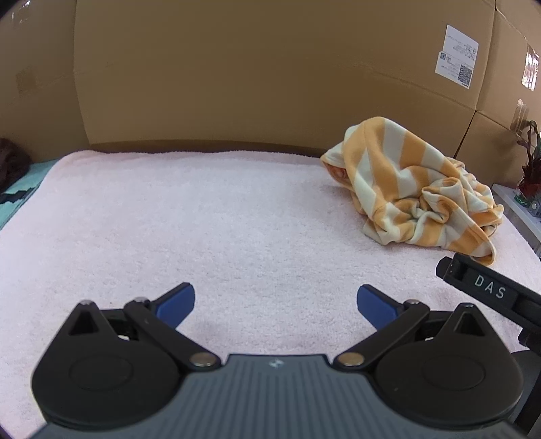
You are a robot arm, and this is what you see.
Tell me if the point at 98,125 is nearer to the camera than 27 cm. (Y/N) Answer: N
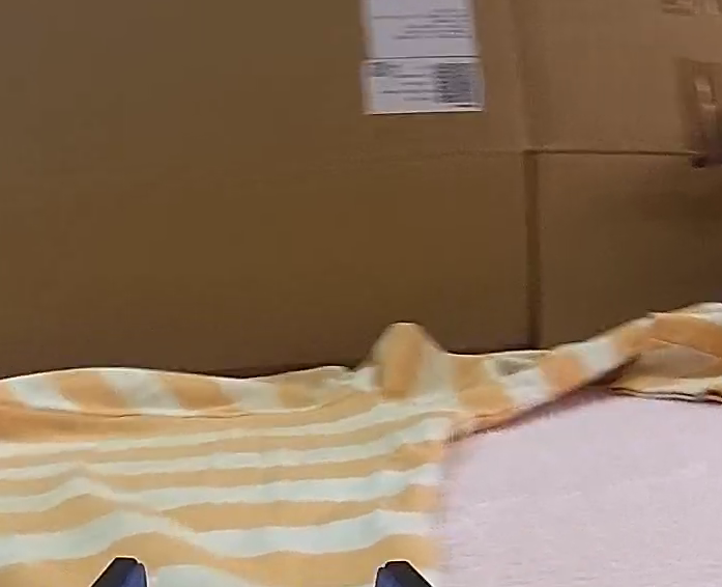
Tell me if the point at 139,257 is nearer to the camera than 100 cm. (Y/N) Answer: Y
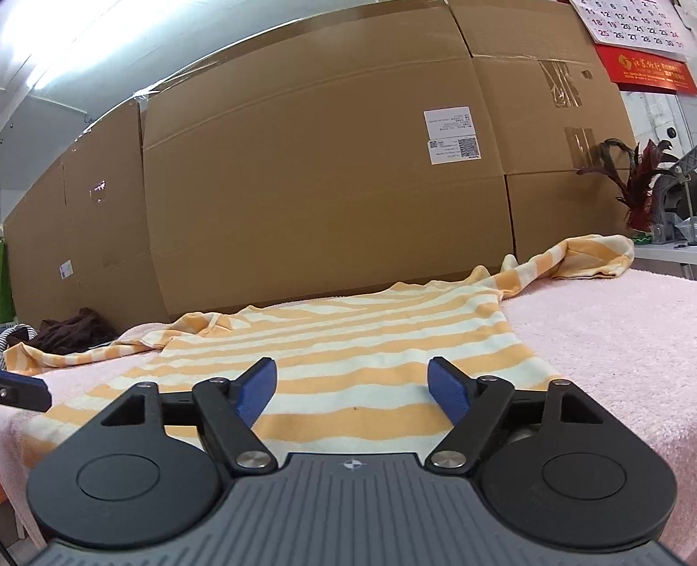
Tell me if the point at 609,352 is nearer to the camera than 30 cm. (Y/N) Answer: Y
